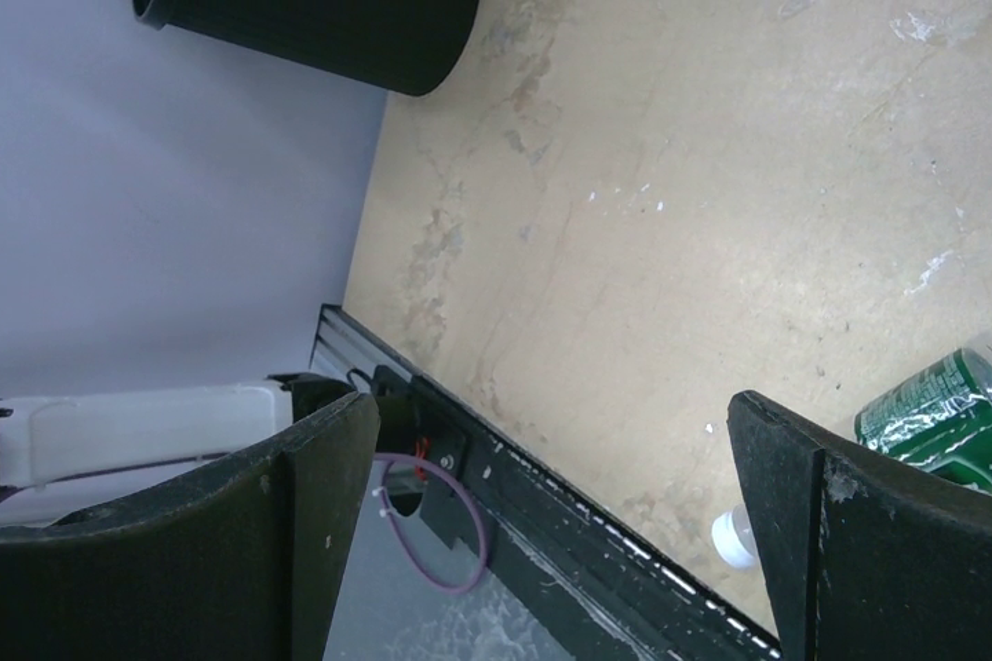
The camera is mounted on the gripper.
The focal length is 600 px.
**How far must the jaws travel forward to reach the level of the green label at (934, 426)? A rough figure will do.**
0.05 meters.

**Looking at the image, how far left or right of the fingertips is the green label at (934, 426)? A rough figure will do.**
Right 0.16 meters.

